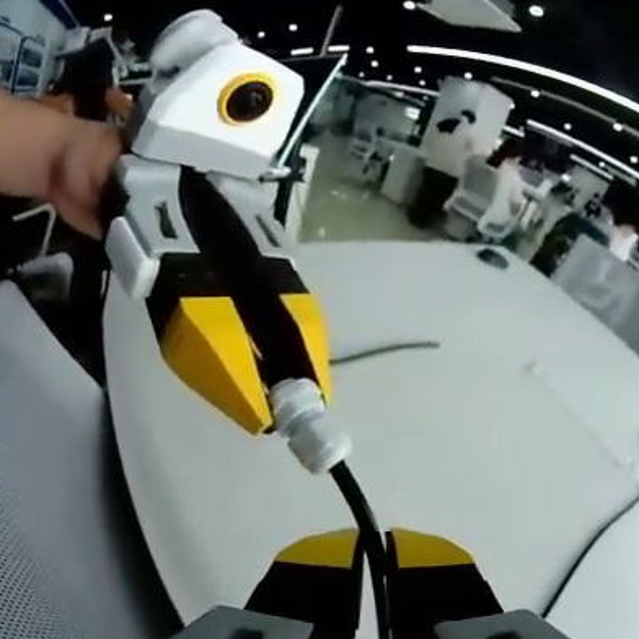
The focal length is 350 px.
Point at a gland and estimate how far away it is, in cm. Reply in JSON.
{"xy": [308, 424], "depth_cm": 10.4}
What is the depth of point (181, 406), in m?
0.31
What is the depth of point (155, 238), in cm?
9.7
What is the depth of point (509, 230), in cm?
273.1
